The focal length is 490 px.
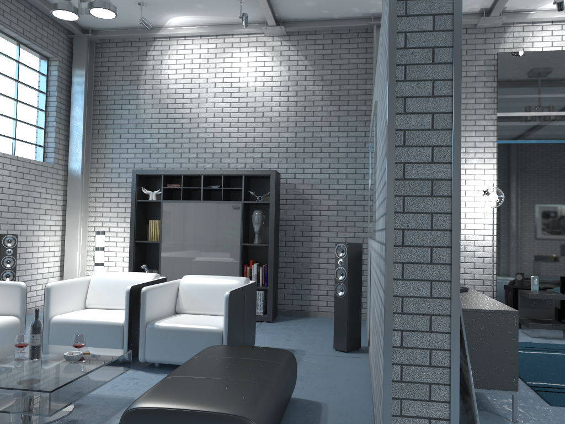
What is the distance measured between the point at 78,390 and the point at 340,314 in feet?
8.55

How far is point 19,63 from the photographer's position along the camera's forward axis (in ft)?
20.8

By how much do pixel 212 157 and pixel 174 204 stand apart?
97 cm

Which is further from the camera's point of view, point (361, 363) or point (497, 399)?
point (361, 363)

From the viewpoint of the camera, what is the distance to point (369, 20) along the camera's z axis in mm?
6472

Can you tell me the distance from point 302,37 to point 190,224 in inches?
119

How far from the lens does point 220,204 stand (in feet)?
20.6

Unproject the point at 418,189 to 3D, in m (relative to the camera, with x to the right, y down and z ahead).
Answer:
(0.58, -0.10, 2.10)

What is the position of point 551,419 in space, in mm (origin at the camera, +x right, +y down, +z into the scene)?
(1684, 1300, 3063)

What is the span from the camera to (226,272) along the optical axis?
623cm

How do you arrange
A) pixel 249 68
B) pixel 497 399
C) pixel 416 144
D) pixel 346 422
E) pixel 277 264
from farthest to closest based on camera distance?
pixel 249 68 → pixel 277 264 → pixel 497 399 → pixel 346 422 → pixel 416 144

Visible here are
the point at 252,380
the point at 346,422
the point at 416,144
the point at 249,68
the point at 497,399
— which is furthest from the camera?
the point at 249,68

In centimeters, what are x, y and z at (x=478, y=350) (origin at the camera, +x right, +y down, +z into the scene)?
(122, 86, 305)

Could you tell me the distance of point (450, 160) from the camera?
209 centimetres

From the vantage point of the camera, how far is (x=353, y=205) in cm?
661

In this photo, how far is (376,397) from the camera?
2.90m

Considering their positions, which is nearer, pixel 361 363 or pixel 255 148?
pixel 361 363

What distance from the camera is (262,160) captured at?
6827mm

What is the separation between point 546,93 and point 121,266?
6156 millimetres

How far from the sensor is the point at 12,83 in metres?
6.21

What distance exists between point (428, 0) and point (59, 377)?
8.83 ft

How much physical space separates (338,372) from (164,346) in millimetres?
1427

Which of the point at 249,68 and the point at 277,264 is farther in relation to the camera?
the point at 249,68
